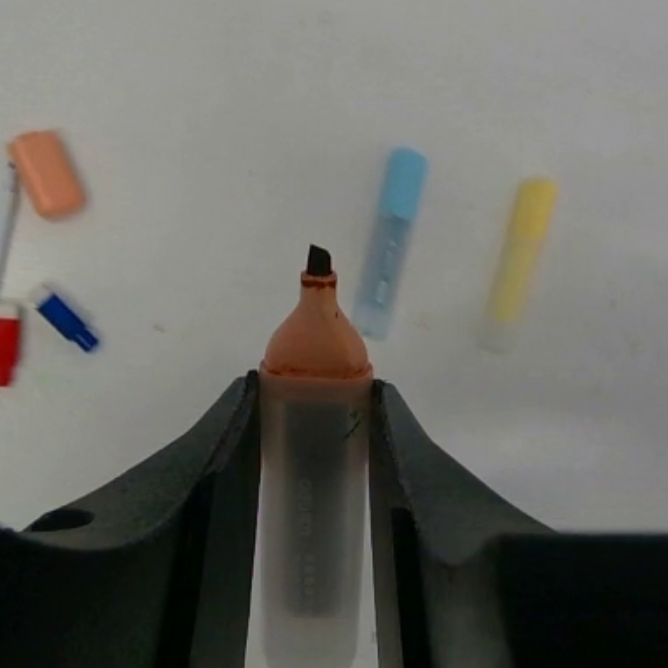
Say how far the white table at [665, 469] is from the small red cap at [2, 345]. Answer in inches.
17.8 in.

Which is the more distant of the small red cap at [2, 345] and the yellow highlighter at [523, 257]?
The yellow highlighter.

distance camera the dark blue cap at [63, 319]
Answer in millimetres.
342 mm.

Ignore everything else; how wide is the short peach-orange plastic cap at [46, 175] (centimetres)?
2.7 cm.

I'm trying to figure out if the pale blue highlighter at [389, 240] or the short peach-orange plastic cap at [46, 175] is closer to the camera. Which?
The short peach-orange plastic cap.

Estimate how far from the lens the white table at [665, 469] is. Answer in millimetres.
506 mm.

